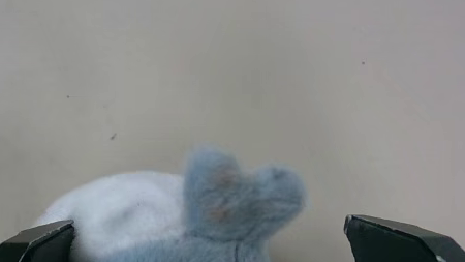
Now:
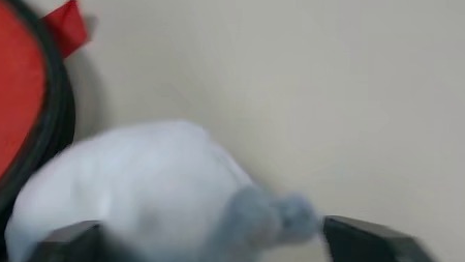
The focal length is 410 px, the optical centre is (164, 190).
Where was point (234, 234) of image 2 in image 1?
moved
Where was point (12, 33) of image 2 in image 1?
out of view
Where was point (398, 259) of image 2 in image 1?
on the gripper
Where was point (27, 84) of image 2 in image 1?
out of view
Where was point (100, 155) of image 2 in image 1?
moved
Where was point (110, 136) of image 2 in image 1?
moved
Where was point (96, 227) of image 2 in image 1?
on the gripper
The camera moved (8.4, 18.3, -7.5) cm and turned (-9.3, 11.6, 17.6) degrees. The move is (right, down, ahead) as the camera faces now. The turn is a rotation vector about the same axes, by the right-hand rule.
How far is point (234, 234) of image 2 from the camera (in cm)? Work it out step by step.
Match in image 1: it moved, so can't triangulate
Depth by eye ≈ 10.3 cm
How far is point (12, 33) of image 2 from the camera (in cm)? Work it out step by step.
Match in image 1: out of view, so can't triangulate
Depth by eye ≈ 19.8 cm
